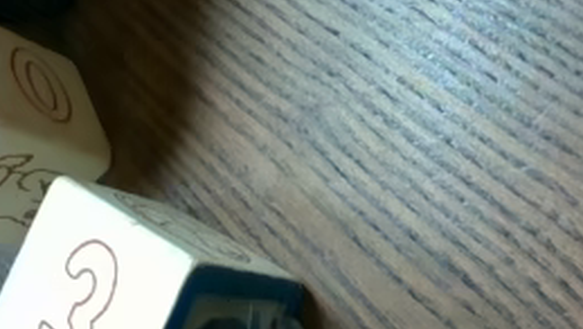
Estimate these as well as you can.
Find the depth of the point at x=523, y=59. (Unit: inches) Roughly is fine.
about 4 inches

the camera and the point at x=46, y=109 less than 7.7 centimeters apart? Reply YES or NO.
NO

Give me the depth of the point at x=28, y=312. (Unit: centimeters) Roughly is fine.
about 10 centimeters

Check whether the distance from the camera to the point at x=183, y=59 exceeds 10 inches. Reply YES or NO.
NO

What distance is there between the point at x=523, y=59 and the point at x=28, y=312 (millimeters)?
about 77 millimeters

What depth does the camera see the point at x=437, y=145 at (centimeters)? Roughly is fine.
about 11 centimeters

